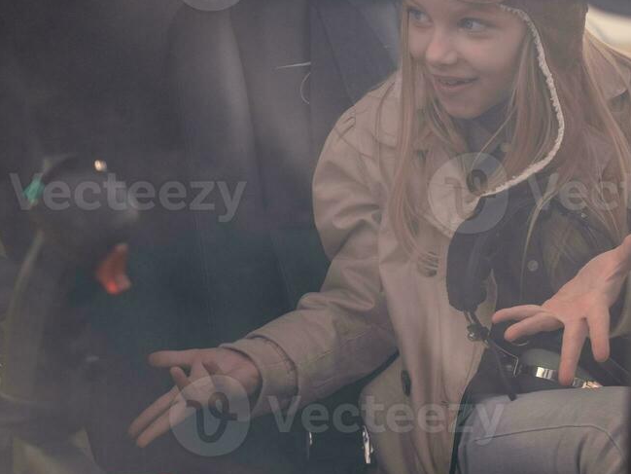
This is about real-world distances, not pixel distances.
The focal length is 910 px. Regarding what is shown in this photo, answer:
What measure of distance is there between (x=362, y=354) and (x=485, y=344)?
183 millimetres

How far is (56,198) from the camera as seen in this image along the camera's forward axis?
1103 millimetres

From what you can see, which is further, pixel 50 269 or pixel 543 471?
pixel 543 471

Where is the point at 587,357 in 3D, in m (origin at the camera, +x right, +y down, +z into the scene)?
(0.40, 0.18, 1.35)

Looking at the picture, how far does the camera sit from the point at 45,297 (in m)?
1.12

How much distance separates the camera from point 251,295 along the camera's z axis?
1.39 m

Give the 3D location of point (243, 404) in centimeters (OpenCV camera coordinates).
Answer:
(-11, 25, 138)

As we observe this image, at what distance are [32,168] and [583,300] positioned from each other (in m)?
0.84

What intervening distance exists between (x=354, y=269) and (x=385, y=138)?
20 cm

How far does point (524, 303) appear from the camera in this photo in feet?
4.42

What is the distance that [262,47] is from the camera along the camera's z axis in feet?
4.66

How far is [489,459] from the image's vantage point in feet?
4.44

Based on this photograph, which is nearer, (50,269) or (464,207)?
(50,269)

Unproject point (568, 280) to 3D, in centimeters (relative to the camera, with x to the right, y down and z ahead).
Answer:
(37, 6, 134)

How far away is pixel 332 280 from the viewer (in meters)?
1.40

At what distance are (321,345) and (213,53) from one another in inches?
18.8

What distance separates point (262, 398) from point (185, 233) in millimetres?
276

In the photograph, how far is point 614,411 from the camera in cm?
136

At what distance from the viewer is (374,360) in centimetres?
138

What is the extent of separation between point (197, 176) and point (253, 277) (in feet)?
0.58
